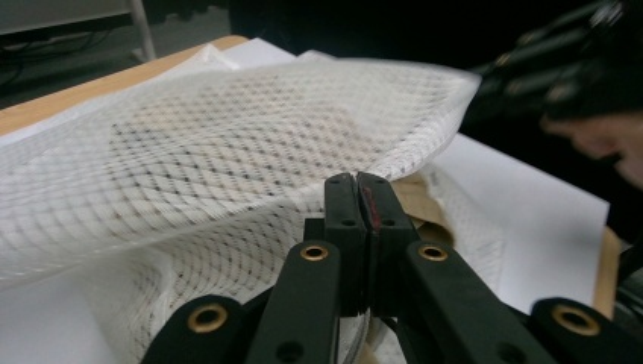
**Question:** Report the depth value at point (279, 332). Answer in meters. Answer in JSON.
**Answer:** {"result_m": 0.051}

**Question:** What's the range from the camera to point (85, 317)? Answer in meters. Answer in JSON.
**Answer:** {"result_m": 0.237}

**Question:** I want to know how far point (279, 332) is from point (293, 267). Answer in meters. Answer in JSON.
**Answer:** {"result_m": 0.017}

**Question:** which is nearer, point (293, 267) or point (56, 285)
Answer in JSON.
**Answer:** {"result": "point (293, 267)"}

